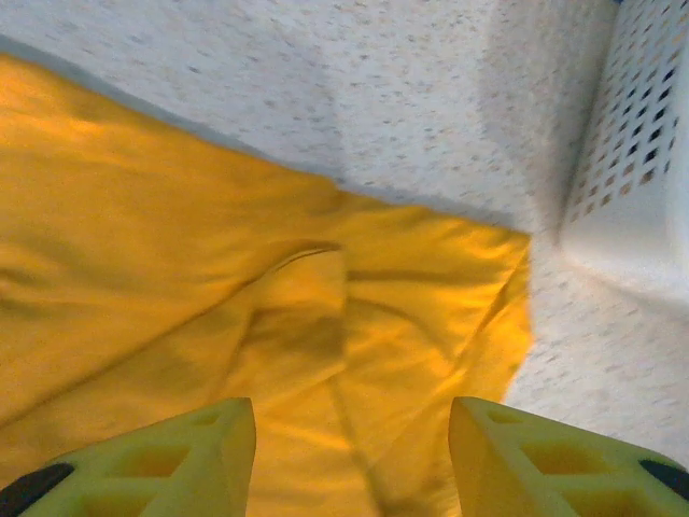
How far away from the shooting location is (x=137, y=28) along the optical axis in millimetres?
201

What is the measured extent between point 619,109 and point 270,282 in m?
0.205

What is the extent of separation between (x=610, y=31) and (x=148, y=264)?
0.325m

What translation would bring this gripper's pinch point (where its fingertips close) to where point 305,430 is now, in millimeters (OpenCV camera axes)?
(-20, 42, 100)

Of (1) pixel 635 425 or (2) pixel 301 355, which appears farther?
(1) pixel 635 425

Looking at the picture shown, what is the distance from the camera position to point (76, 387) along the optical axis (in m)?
0.173

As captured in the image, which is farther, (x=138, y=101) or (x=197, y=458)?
(x=138, y=101)

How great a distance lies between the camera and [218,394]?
0.181 metres

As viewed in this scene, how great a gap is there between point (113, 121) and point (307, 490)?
0.624 ft

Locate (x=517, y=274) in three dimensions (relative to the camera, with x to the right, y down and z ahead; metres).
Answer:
(0.093, 0.006, 0.228)

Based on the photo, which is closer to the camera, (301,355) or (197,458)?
(197,458)

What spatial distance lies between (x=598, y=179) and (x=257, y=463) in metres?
0.220

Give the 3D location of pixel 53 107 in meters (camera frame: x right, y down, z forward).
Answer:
(-0.126, -0.067, 0.180)

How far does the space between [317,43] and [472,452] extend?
0.216 m

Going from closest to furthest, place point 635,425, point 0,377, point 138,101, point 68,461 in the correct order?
1. point 68,461
2. point 0,377
3. point 138,101
4. point 635,425

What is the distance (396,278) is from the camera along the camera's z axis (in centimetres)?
21.2

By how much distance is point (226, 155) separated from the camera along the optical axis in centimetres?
19.8

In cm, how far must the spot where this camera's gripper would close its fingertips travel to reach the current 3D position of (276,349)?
9.9

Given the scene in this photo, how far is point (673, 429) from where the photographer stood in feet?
0.856

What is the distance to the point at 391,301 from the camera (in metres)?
0.211

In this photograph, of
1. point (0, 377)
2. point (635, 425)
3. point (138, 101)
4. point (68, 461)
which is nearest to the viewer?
point (68, 461)

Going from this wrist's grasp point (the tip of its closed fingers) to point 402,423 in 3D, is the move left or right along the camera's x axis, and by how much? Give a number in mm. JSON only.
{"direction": "right", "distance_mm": 26}

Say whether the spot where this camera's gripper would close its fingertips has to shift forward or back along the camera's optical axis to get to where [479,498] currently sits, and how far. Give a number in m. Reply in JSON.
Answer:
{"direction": "back", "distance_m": 0.017}

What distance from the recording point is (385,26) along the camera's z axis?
238mm

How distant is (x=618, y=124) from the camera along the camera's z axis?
0.218m

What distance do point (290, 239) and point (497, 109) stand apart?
15.2 centimetres

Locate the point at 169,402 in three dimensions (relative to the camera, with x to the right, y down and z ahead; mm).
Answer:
(-76, 60, 180)
